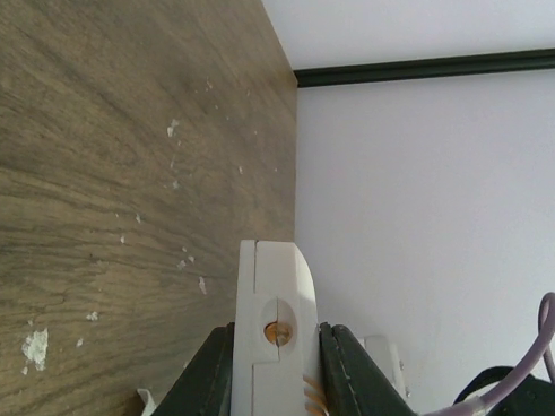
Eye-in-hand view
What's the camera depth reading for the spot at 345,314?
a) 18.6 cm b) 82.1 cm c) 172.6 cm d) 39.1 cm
b

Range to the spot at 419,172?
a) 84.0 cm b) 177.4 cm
a

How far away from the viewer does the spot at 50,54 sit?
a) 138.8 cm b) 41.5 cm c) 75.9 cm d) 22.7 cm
d

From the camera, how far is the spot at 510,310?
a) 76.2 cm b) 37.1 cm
a

